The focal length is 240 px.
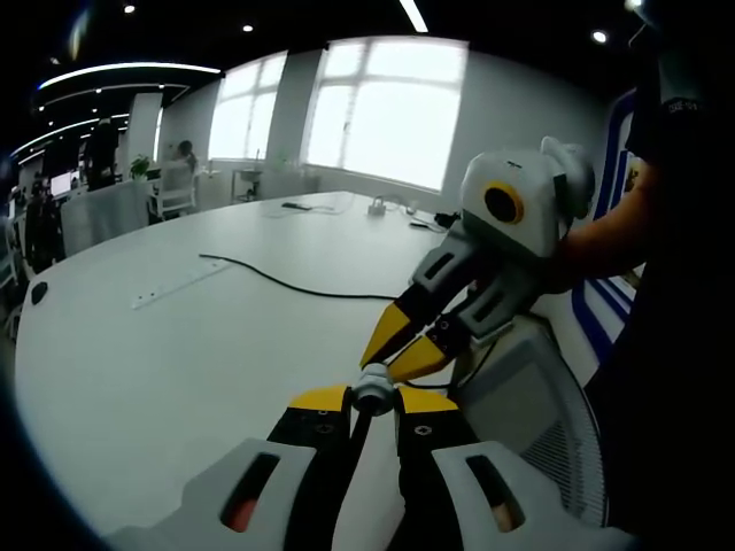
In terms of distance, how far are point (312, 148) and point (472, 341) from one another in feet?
10.995

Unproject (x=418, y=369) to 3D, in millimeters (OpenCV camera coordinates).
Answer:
(29, 57, 144)

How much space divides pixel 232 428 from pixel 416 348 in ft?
0.836

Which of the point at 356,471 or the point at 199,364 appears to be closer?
the point at 356,471

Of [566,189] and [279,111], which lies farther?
[279,111]

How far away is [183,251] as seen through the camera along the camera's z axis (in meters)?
0.582

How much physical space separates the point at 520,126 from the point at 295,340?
102.16 inches

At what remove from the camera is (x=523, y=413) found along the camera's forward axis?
218mm

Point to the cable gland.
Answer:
(370, 390)

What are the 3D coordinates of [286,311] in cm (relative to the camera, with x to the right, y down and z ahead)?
(-17.0, 6.6, 46.1)

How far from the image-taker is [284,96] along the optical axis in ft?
8.737

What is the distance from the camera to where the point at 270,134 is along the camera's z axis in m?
2.963

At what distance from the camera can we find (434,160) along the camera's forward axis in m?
2.284

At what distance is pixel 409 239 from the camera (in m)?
1.095

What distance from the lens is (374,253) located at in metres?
0.844

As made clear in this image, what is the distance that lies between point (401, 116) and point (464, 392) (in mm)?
2758

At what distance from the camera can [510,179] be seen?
112 mm

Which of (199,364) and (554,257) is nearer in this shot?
(554,257)
